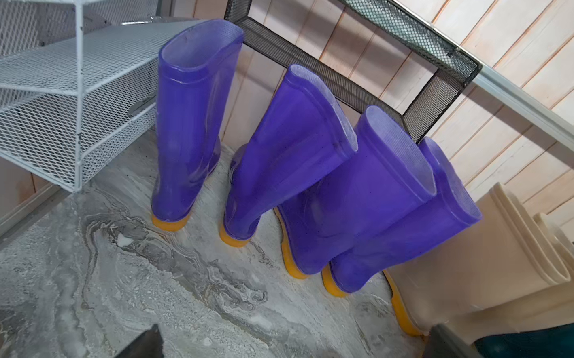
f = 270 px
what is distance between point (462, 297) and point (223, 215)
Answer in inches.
16.2 inches.
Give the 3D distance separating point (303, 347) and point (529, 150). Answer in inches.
22.3 inches.
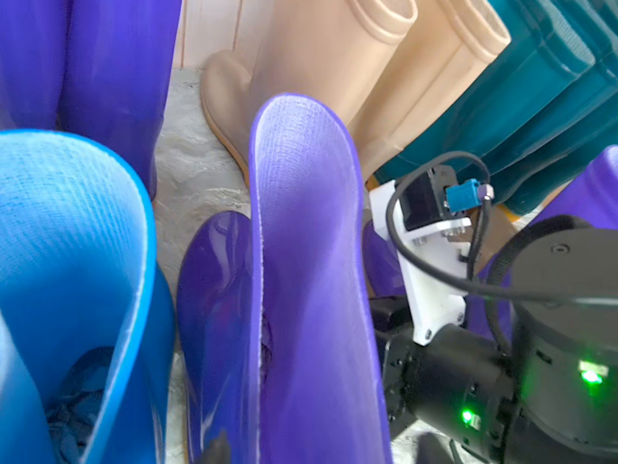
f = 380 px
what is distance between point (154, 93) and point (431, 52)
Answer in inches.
8.0 inches.
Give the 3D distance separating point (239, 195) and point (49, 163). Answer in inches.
13.5 inches.
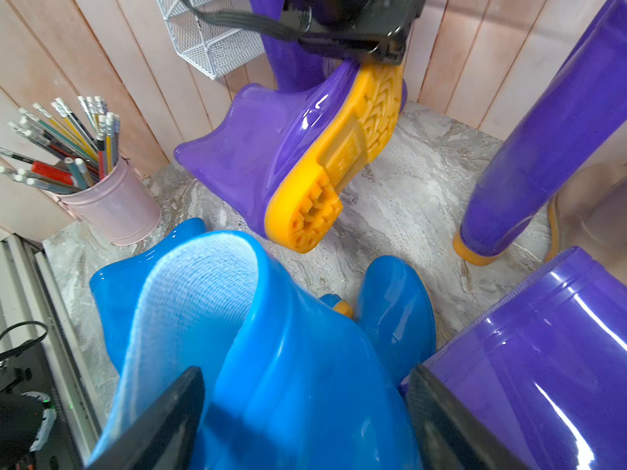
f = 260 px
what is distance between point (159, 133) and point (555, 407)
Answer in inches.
25.0 inches.
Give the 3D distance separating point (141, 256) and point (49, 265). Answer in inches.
7.3 inches.
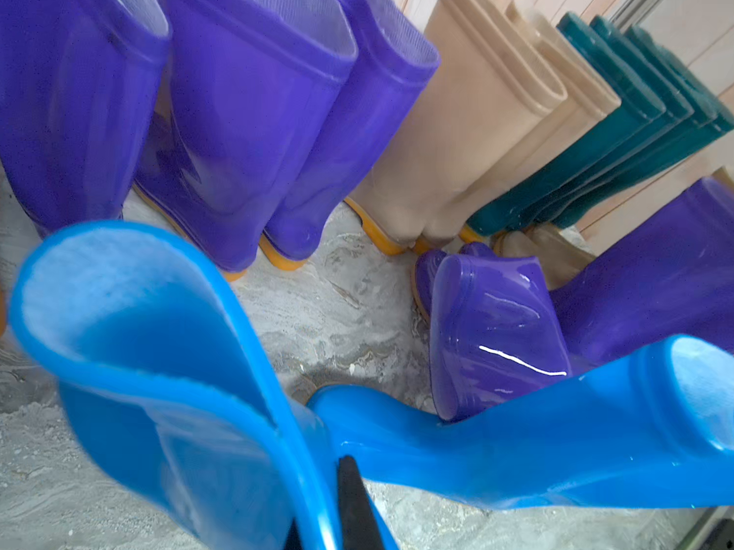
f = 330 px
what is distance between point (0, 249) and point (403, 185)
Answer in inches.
17.2 inches.
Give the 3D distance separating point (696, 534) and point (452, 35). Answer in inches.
26.3 inches.
